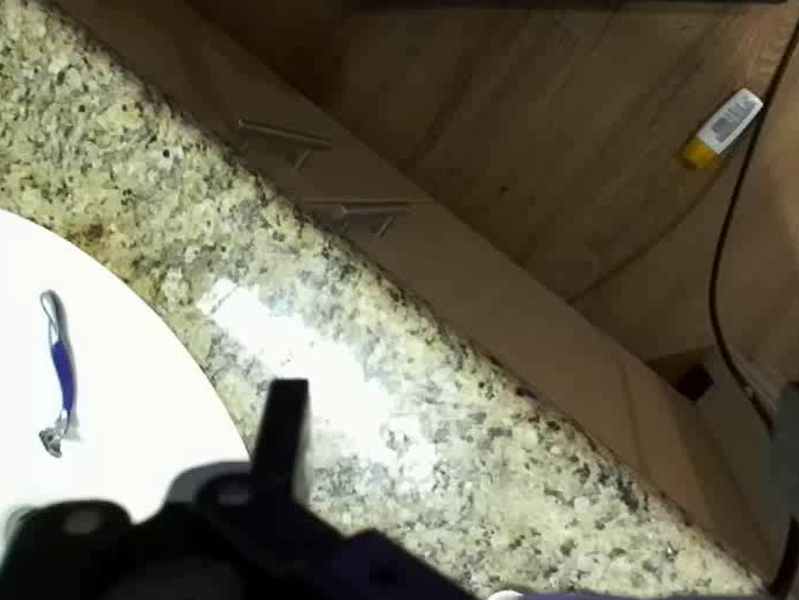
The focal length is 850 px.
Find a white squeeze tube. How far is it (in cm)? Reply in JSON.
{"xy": [737, 113], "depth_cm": 123.1}
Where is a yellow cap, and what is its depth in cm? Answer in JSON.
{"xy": [695, 152], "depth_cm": 124.5}
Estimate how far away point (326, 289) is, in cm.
45.7
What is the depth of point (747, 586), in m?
0.433
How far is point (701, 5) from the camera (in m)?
1.234
